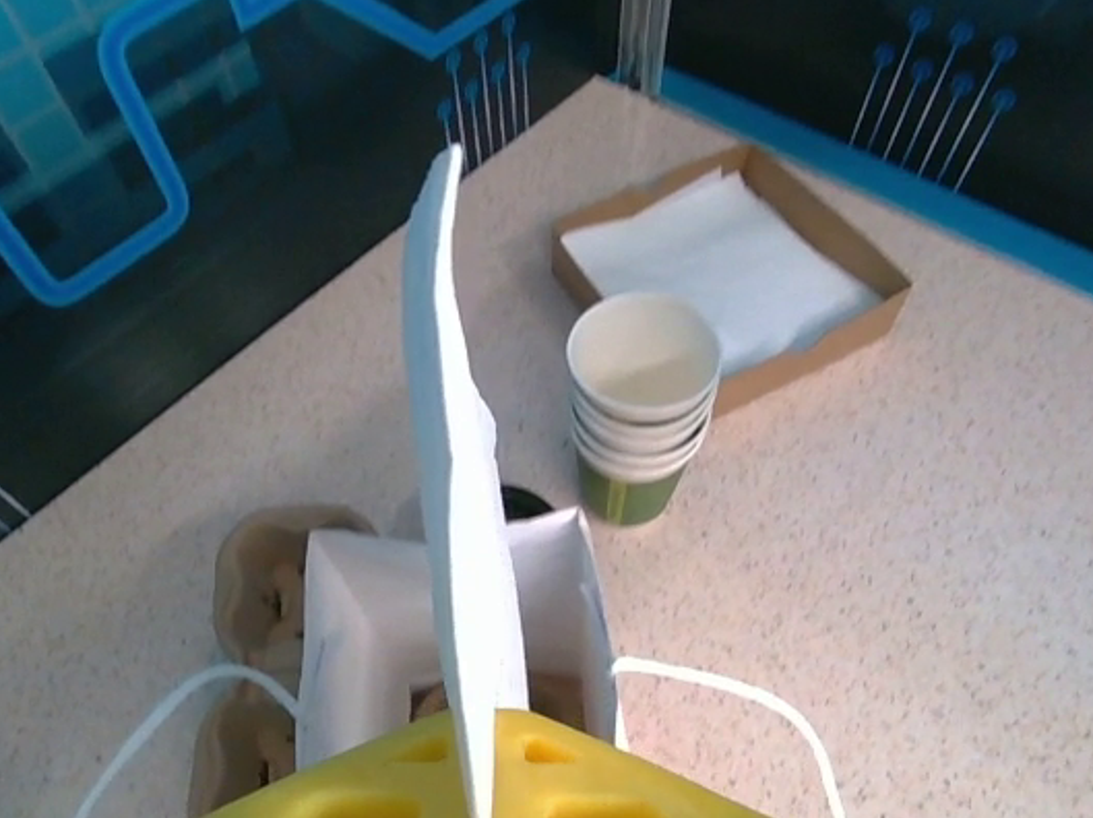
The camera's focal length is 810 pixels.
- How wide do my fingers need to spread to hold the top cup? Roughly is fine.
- 9cm
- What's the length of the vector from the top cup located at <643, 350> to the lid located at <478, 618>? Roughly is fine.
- 43cm
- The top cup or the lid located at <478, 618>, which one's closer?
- the lid
